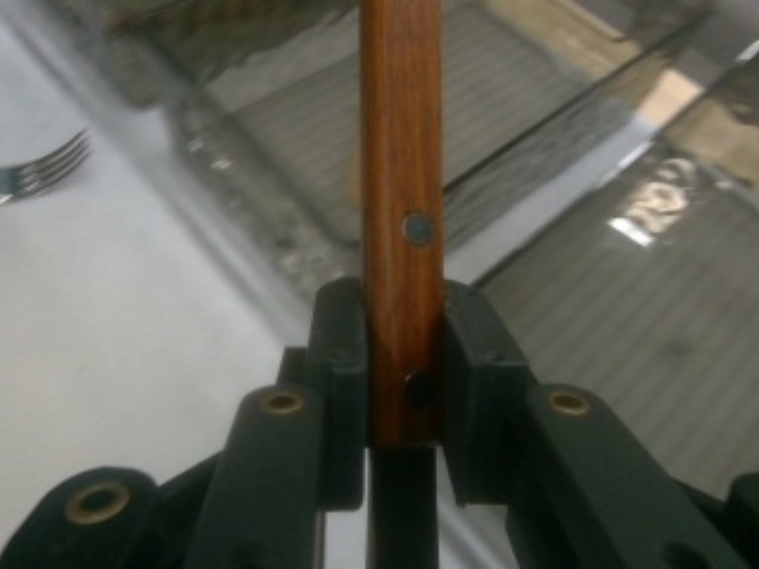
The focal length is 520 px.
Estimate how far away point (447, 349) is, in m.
0.075
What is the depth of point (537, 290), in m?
0.264
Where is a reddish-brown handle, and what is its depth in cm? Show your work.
Position in the image: (397, 399)
Edge pixels: (364, 224), (440, 223)
Span in the image = sqrt((440 - 364)^2 + (224 - 223)^2) = 76 px
Actual span ≈ 1.1 cm
Distance from the camera = focal length * actual span / span in the image = 520 * 1.1 / 76 = 7.5 cm
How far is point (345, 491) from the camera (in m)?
0.068
